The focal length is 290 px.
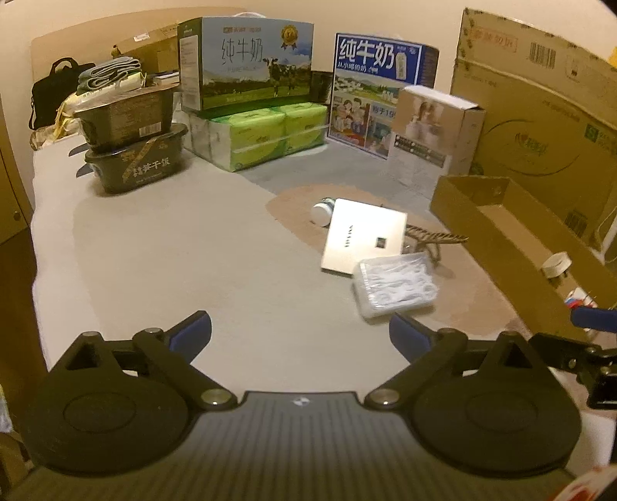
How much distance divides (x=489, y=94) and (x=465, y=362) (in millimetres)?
565

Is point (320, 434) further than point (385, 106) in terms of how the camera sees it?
No

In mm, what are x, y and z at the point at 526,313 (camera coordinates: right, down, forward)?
(279, 86, 265)

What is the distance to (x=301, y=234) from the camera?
379 mm

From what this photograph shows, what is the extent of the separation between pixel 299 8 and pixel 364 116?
3.855ft

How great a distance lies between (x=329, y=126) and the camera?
0.683 m

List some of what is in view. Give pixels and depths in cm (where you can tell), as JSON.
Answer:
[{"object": "small beige box", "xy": [436, 131], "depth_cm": 42.2}, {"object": "small white bottle", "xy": [323, 211], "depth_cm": 38.4}, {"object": "striped hair clip", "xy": [432, 236], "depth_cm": 32.5}, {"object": "flat beige box", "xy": [366, 235], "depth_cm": 32.6}, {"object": "open cardboard tray", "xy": [501, 239], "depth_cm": 30.2}, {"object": "big cardboard box", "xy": [540, 116]}]

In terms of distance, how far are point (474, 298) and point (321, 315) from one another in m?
0.195

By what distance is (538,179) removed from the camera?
411mm

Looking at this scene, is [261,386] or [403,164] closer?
[261,386]

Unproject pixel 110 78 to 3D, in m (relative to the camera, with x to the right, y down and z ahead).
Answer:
(-0.703, -0.610, 0.753)

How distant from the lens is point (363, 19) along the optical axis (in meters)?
1.021

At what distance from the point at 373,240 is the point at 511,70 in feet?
1.486

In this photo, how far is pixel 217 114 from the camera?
0.489m

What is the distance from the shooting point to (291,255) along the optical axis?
0.346 m

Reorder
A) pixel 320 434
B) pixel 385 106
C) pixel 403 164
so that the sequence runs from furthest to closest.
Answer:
1. pixel 385 106
2. pixel 403 164
3. pixel 320 434

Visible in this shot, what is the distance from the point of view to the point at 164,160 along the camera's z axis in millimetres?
474

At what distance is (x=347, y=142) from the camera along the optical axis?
66.9 centimetres
